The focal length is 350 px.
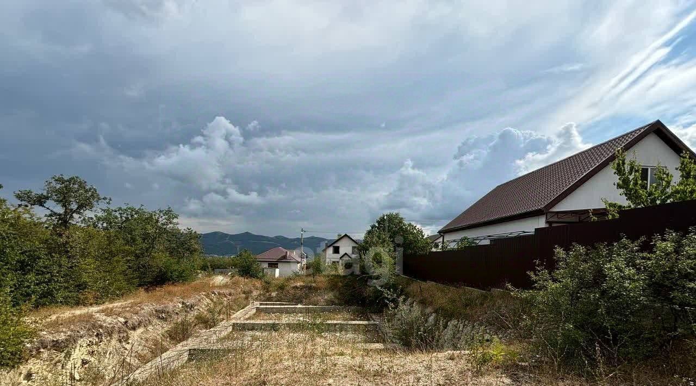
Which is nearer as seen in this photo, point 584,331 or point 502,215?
point 584,331

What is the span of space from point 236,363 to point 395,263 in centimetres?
1490

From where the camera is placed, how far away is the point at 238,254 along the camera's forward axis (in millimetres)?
26922

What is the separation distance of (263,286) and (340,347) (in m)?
16.7

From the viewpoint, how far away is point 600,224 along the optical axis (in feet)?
22.3

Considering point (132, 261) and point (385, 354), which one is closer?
point (385, 354)

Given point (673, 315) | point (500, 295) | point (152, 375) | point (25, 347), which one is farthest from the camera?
point (500, 295)

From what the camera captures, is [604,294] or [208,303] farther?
[208,303]

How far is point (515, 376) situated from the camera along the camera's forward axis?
14.0 ft

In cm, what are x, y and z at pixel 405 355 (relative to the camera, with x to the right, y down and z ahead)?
(98, 277, 597)

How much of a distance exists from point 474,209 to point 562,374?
19.1 metres

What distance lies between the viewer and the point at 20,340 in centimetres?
669

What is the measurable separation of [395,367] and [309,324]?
5.03 m

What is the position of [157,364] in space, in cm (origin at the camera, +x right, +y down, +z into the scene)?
(-340, 306, 628)

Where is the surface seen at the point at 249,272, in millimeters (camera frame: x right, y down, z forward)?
(-7023, 5668, 25016)

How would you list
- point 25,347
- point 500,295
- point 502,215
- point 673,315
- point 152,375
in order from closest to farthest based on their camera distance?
point 673,315 → point 152,375 → point 25,347 → point 500,295 → point 502,215

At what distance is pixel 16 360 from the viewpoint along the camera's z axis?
6637mm

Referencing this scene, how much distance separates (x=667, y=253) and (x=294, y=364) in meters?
5.09

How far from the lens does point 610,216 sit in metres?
9.04

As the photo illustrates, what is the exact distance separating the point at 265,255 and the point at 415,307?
1927 inches

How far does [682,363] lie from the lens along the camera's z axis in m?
3.76

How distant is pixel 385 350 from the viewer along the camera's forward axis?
22.8 ft

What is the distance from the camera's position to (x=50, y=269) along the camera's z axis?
9945 mm
